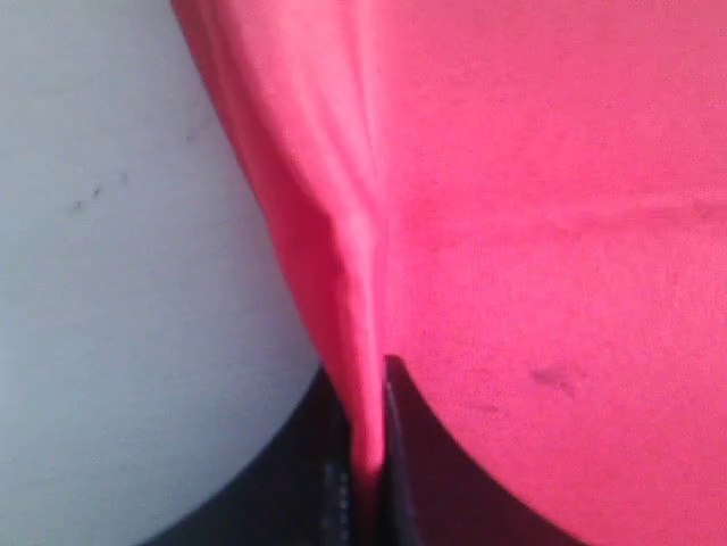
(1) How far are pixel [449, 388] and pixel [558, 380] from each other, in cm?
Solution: 2.7 centimeters
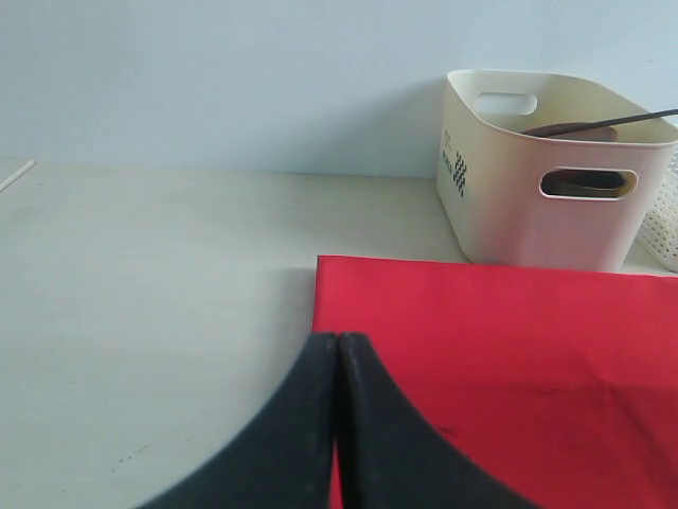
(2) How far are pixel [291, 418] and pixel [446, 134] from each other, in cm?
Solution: 53.7 centimeters
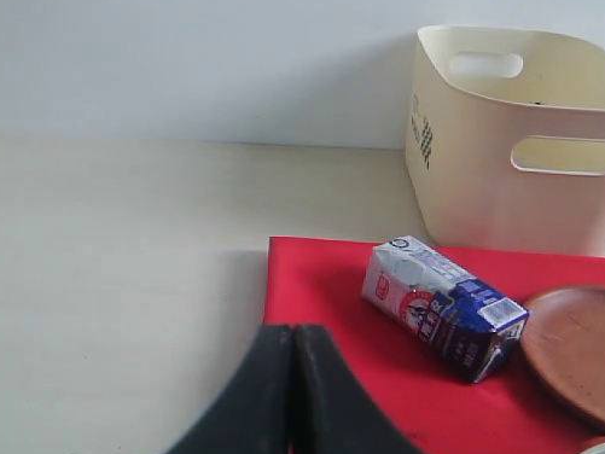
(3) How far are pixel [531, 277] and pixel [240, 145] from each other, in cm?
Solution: 36.6 centimeters
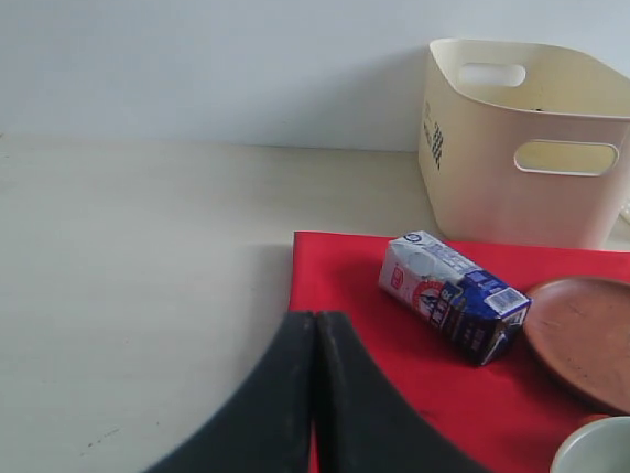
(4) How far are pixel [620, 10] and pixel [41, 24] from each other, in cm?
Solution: 65.2 centimeters
